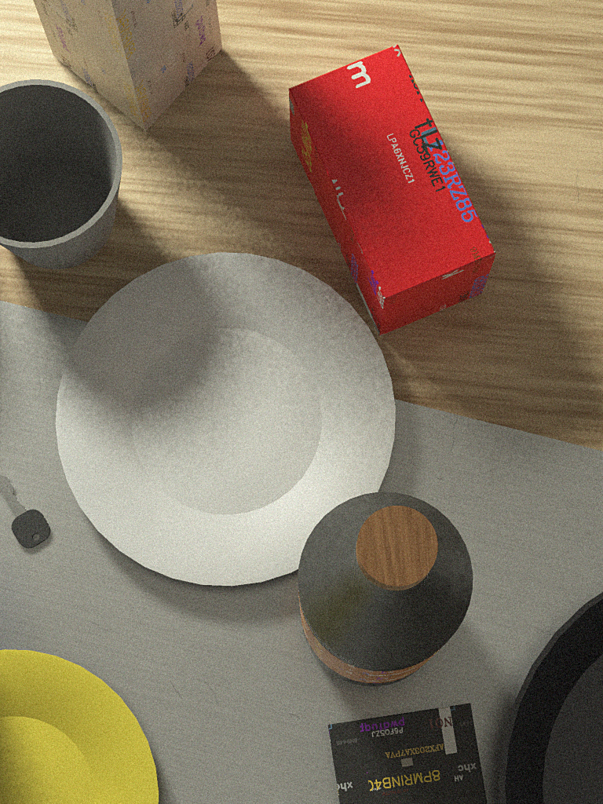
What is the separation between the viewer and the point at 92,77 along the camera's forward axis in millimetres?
992

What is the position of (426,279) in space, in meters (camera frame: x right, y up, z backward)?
(0.064, 0.062, -0.908)

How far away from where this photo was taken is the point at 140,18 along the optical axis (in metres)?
0.88

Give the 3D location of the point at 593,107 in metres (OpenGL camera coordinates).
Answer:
(0.166, 0.167, -1.009)

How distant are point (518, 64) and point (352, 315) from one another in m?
0.18

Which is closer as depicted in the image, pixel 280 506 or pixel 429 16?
pixel 280 506

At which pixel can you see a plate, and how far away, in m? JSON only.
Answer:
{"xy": [222, 416], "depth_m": 0.970}

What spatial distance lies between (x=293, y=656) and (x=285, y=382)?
0.15 metres

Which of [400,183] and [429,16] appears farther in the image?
[429,16]

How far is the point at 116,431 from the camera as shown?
3.166ft

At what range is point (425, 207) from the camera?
91.6cm

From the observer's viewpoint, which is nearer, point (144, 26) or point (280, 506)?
point (144, 26)

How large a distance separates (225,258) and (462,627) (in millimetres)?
238

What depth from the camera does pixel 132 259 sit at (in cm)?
99.3

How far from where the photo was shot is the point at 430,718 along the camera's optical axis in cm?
91.3

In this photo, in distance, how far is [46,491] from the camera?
3.170 ft

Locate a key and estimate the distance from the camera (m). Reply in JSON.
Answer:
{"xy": [24, 518], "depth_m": 0.960}

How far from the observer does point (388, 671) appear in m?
0.80

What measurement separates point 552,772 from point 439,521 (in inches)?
9.16
